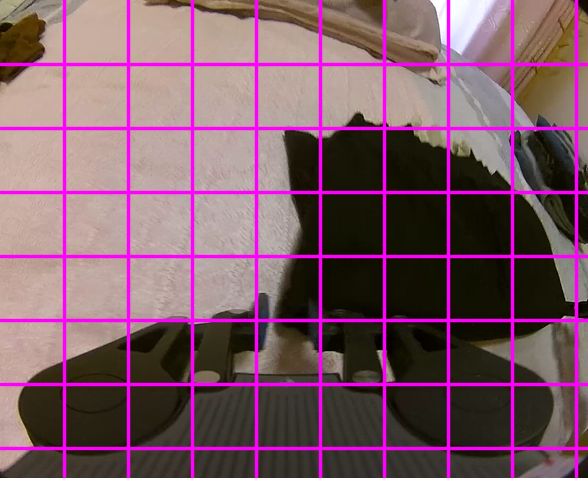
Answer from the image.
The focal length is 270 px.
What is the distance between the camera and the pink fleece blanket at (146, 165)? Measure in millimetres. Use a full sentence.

The pink fleece blanket at (146, 165) sits 209 millimeters from the camera.

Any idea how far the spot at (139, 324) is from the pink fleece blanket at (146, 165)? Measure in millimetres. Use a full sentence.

The segment joining the spot at (139, 324) and the pink fleece blanket at (146, 165) has a length of 135 millimeters.

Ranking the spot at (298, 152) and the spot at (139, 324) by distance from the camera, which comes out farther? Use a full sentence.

Measured from the camera, the farther of the spot at (298, 152) and the spot at (139, 324) is the spot at (298, 152).

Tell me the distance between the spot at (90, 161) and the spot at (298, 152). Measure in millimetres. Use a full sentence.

The distance separating the spot at (90, 161) and the spot at (298, 152) is roughly 200 millimeters.

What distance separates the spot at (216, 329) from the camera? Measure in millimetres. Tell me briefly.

The spot at (216, 329) is at a depth of 88 millimeters.

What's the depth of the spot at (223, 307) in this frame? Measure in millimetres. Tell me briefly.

The spot at (223, 307) sits 174 millimeters from the camera.

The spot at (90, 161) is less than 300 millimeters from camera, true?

Yes.

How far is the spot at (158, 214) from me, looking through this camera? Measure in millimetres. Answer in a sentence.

The distance from the camera to the spot at (158, 214) comes out to 192 millimeters.

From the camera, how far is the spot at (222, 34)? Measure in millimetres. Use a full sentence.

The camera is separated from the spot at (222, 34) by 366 millimeters.

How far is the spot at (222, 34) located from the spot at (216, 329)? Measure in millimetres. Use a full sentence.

distance from the spot at (222, 34) to the spot at (216, 329) is roughly 483 millimeters

